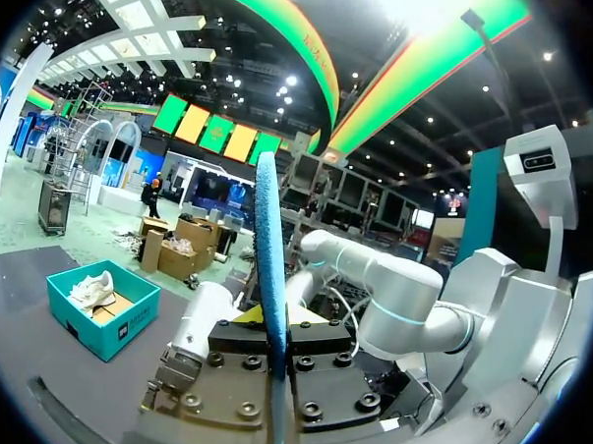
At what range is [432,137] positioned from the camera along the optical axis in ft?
15.719

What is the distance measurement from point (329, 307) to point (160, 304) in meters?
2.177

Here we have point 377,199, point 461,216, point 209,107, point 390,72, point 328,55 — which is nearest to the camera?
point 377,199

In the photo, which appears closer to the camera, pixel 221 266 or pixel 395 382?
pixel 395 382

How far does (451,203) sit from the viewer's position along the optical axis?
19.471 ft

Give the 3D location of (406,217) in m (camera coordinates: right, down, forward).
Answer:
(1.422, -0.063, 2.424)

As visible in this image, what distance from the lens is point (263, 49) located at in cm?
378.2

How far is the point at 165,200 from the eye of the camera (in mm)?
5799

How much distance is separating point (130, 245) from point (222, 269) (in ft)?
5.898

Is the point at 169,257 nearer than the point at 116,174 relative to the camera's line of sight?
Yes

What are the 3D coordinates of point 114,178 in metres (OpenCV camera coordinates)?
(-5.019, -1.259, 4.033)

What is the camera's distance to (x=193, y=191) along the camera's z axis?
19.864 ft

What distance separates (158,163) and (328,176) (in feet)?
19.563

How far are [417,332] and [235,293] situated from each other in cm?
296.5

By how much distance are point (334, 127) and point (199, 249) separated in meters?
4.899

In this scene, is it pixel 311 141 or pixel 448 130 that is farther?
pixel 311 141

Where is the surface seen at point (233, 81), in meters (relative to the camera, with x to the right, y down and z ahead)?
(-1.890, -4.378, 5.146)

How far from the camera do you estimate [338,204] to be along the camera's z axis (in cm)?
234.4

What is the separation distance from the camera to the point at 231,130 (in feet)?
20.937

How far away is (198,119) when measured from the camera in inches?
233.51

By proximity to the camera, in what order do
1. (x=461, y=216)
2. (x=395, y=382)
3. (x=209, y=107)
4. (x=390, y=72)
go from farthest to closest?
1. (x=209, y=107)
2. (x=461, y=216)
3. (x=390, y=72)
4. (x=395, y=382)

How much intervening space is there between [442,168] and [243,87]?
7084mm

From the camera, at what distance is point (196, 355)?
0.314m
